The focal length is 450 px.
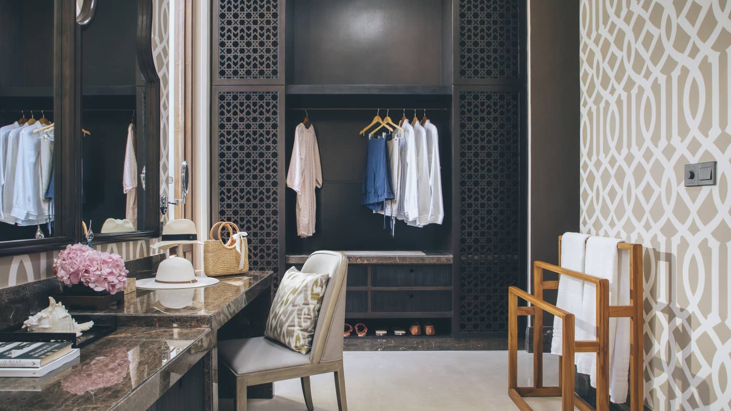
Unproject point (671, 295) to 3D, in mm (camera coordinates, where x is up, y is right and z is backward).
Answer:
(-369, 1258, -1835)

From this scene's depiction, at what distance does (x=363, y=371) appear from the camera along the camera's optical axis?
2943mm

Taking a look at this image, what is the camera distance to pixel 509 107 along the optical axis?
11.5 ft

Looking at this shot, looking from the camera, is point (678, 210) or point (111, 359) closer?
point (111, 359)

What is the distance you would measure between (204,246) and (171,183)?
582mm

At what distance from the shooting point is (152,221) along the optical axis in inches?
93.5

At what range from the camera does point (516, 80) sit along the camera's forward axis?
349 centimetres

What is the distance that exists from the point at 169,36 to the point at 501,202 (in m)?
2.59

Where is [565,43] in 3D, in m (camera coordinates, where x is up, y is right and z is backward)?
(1.22, 1.51, -3.36)

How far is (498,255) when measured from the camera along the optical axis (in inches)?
137

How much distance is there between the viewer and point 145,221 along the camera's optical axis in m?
2.33

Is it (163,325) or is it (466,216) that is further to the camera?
(466,216)

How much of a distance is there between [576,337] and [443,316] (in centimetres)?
139

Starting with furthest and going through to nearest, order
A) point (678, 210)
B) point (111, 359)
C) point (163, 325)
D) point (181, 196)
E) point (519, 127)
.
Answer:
point (519, 127)
point (181, 196)
point (678, 210)
point (163, 325)
point (111, 359)

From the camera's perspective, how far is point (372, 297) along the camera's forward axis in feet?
11.4

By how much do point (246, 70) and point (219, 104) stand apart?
34 centimetres

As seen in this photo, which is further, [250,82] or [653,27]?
[250,82]

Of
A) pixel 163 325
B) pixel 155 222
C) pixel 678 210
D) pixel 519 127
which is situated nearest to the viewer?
pixel 163 325

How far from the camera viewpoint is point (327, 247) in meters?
4.11

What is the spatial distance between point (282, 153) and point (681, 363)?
2777mm

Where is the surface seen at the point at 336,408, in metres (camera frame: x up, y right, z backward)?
(-1.06, -0.15, -2.33)

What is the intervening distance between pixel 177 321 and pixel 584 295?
1.78m

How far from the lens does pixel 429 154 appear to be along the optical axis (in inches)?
145
